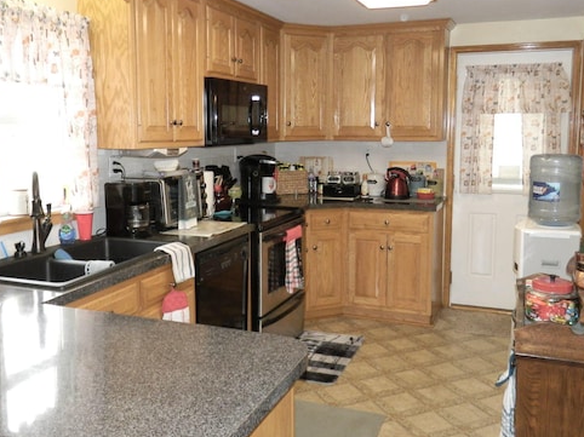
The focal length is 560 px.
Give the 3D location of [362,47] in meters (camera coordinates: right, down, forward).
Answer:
(0.57, -1.37, 4.43)

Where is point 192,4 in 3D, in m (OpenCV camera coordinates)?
(-0.58, -1.24, 3.19)

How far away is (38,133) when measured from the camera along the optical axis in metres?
2.74

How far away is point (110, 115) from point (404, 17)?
234 cm

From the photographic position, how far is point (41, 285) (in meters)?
2.07

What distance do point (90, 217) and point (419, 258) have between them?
241cm

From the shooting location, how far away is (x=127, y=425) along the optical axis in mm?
1021

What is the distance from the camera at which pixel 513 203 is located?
14.7ft

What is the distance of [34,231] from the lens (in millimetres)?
2602

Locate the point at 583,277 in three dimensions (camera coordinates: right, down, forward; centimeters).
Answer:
(120, 24, 230)

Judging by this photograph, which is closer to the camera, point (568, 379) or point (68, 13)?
point (568, 379)

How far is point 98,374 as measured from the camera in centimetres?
123

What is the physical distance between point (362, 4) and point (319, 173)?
2118 mm

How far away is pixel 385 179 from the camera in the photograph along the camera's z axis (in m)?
4.59

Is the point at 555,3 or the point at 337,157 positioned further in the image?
the point at 337,157

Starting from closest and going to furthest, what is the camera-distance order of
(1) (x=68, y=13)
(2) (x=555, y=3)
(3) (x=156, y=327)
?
(3) (x=156, y=327), (1) (x=68, y=13), (2) (x=555, y=3)

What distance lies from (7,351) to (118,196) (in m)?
1.66

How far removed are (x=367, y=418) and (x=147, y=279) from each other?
4.47ft

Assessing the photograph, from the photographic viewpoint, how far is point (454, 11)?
3891 mm

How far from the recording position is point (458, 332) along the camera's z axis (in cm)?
421

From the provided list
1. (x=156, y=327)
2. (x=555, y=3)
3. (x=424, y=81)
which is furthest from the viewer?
(x=424, y=81)

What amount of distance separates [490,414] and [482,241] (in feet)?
6.28

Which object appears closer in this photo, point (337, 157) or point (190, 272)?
point (190, 272)
